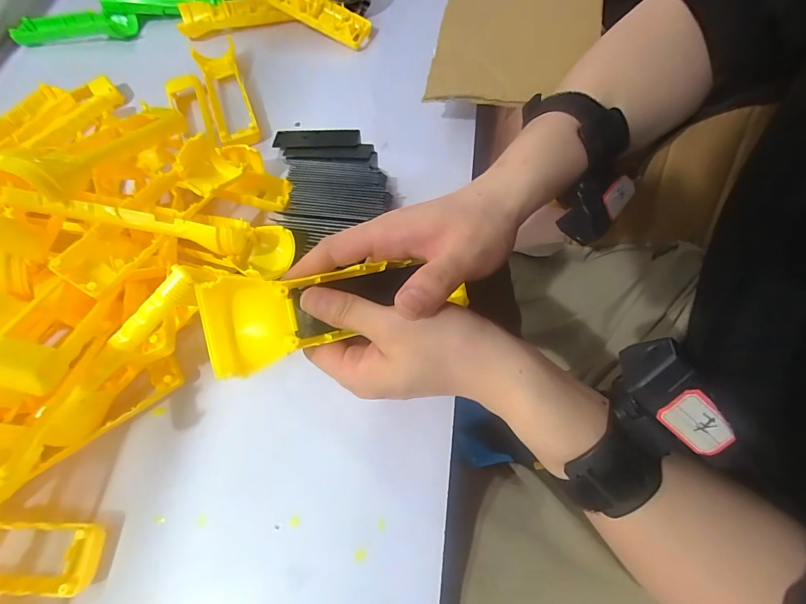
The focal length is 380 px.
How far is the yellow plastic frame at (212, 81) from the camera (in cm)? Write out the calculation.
Opposite edges: (227, 37), (261, 139)
Physical span ≈ 12.5 cm
Span in the image = √((261 − 227)² + (139 − 37)²) = 108 px
Distance = focal length × physical span ÷ span in the image = 380 × 12.5 ÷ 108 = 44.0 cm
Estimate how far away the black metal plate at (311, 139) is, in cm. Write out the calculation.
Opposite edges: (274, 139), (360, 138)
Physical span ≈ 9.6 cm
Span in the image = √((360 − 274)² + (139 − 138)²) = 86 px
Distance = focal length × physical span ÷ span in the image = 380 × 9.6 ÷ 86 = 42.4 cm
